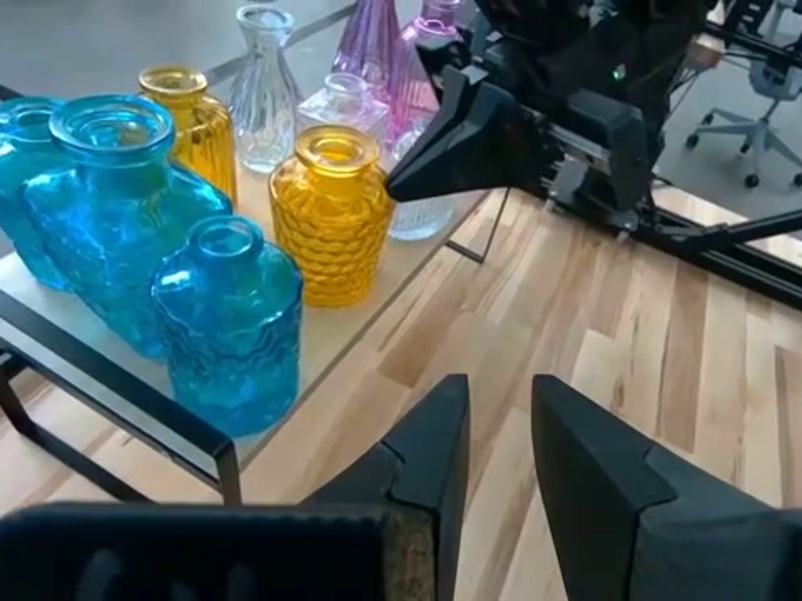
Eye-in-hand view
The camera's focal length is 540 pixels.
With only the camera's flash lighting them and equally reflective surfaces, which should I tell someone will look dimmer, the amber vase located at (333, 207) or the ribbed pink vase located at (371, 34)? the ribbed pink vase
As the wrist camera sees it, which direction, left or right, takes the gripper away from contact with the yellow vase located at (171, 82)? right
If someone pokes the left side of the ribbed pink vase located at (371, 34) from the camera's perspective, does it slide closer or farther with respect to the big teal vase located at (117, 206)? farther
If the image were rotated 180 degrees, which side of the yellow vase located at (171, 82) would the ribbed pink vase located at (371, 34) be on, right or left? left
If a depth map placed the amber vase located at (333, 207) at the distance where the ribbed pink vase located at (371, 34) really is, would the mapped distance for the amber vase located at (333, 207) be too low or too high? too high
During a right-to-left gripper sweep in the camera's view, is the big teal vase located at (117, 206) reached after or before the gripper's present spot? after
